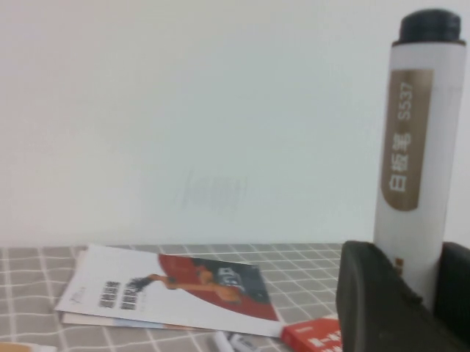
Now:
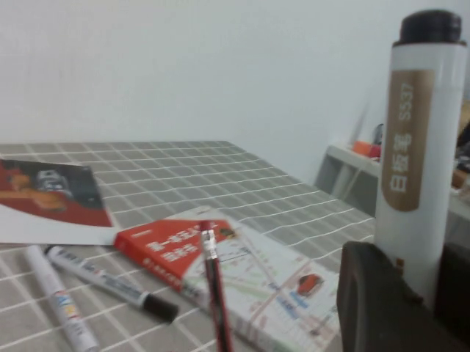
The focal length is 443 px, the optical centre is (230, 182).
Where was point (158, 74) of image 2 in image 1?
[315, 184]
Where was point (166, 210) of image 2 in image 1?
[324, 309]
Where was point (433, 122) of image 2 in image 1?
moved
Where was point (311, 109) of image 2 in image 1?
out of view
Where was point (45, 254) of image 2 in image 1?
[228, 340]
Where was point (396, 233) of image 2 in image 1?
moved
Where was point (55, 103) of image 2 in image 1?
[231, 211]
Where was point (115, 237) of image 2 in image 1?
[281, 330]
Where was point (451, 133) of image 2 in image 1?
moved
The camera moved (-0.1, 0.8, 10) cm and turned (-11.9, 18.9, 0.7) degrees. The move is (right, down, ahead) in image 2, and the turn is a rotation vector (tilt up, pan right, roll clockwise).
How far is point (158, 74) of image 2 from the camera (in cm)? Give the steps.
Match in image 1: (315, 184)
Lens distortion: small
Corrected for the turn = (315, 184) rotated by (11.9, -18.9, -0.7) degrees = (167, 90)
Parallax in y = 90 - 74 = 16 px
Pixels from centre = 90 - 182 = -92 px
Depth = (focal length × move down - pixels from centre × move ahead) / parallax = (443 × 0.8 - (-92) × 10) / 16 = (354.4 - (-920)) / 16 = 1274.4 / 16 = 79.7 cm
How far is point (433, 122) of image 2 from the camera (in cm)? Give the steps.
Match in image 1: it moved, so can't triangulate
Estimated depth ≈ 9.3 cm
